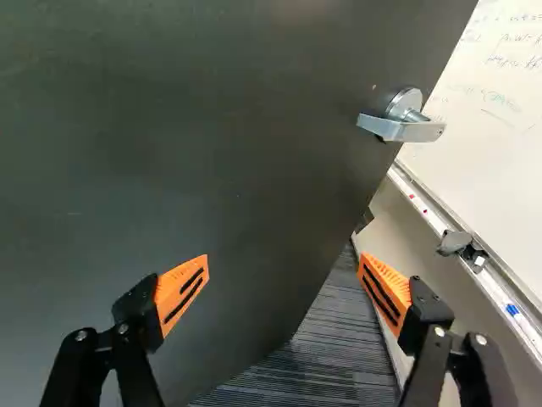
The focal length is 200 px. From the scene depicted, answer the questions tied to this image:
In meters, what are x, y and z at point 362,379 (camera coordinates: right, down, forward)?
(0.371, 0.738, 0.870)

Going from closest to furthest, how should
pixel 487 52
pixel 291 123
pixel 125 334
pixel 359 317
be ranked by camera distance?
pixel 125 334 → pixel 291 123 → pixel 487 52 → pixel 359 317

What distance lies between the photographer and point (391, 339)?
0.974 meters

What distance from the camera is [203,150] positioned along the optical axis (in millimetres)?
193

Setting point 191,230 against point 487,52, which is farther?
point 487,52

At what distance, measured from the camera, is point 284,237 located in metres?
0.365

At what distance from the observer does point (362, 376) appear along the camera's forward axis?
88.1 centimetres

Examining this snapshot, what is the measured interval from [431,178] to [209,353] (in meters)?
1.043

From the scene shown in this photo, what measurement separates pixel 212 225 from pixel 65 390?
0.191 m

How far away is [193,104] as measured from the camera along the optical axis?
16.5 cm

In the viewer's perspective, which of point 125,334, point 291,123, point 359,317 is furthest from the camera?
point 359,317

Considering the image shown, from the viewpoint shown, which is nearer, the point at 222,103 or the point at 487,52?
the point at 222,103

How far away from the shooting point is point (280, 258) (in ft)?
1.332

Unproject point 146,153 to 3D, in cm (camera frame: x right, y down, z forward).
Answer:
(-11.1, -5.0, 17.0)

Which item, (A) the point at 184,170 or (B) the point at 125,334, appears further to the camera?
(A) the point at 184,170

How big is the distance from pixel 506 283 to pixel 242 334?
0.744 m

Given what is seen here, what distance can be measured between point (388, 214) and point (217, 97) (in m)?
1.394

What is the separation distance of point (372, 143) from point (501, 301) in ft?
1.878

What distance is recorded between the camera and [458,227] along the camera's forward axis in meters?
0.691

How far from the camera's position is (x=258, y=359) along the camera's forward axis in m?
0.839

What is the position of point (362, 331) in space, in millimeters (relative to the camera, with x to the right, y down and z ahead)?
(438, 625, 1039)

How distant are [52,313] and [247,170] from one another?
0.267m

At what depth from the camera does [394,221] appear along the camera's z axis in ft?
4.058
